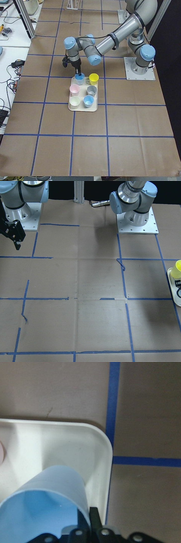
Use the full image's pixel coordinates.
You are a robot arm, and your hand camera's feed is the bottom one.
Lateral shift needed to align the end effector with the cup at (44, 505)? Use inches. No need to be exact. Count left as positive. +2
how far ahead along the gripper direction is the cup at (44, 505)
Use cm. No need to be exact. 4
